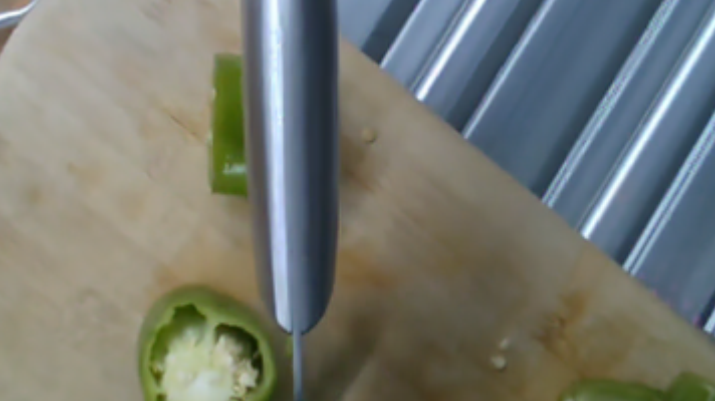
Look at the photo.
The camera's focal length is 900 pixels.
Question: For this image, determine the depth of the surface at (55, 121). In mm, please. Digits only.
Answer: 287

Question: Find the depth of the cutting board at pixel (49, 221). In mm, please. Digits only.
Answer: 286

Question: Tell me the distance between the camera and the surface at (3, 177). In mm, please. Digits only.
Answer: 284

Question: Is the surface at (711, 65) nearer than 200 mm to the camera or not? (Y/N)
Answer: N.

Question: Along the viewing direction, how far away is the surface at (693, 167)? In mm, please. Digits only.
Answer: 342

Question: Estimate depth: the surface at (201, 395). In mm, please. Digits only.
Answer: 286

